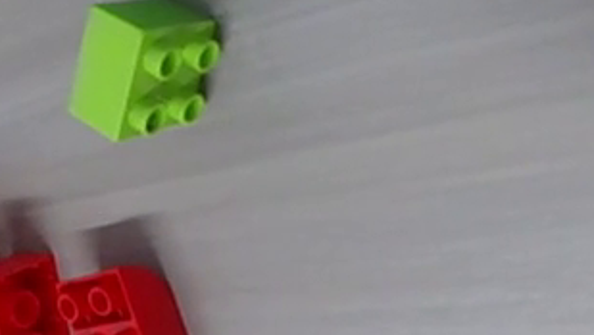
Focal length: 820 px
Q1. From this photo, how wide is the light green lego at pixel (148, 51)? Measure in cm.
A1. My estimate is 3 cm.

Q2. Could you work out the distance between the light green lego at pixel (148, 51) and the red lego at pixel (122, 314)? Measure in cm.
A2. Just about 9 cm.

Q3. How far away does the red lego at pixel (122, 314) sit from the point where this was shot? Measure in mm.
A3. 246 mm from the camera.

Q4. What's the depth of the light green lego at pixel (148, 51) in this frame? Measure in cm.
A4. It's 20 cm away.

